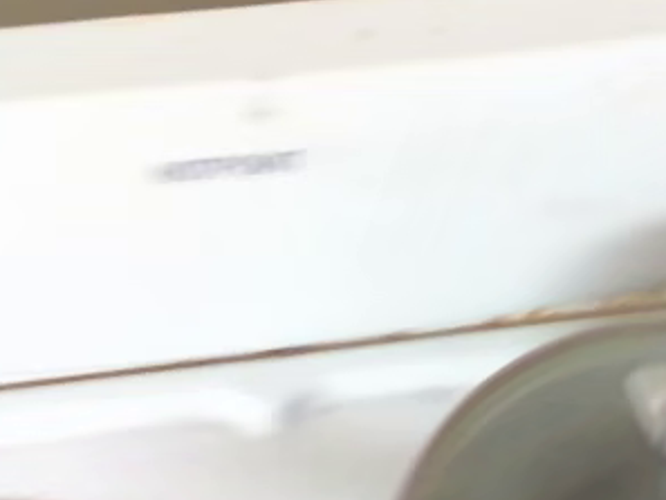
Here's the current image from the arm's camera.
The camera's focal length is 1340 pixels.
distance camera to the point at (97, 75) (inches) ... 16.9
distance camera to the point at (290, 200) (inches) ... 18.2
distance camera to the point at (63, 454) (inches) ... 19.3
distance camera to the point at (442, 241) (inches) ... 18.9
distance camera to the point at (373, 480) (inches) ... 18.6
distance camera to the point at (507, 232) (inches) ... 18.9
